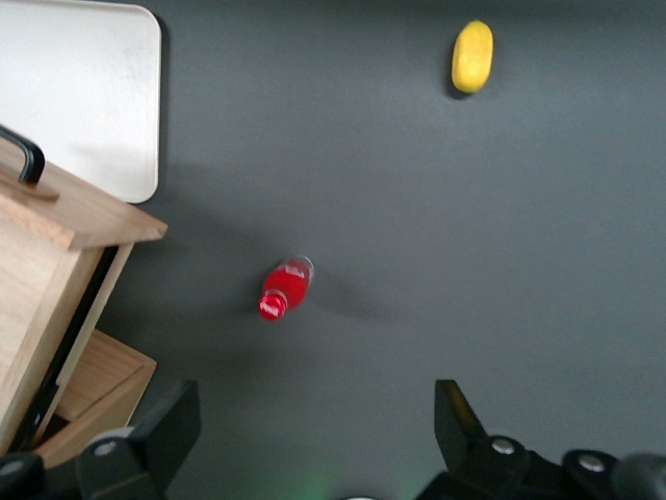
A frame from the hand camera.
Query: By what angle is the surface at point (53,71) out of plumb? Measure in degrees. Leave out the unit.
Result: 90
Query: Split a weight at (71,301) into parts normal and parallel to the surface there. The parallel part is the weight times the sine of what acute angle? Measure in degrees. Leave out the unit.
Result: 84
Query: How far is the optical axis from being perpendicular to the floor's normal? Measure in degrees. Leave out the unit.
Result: 81
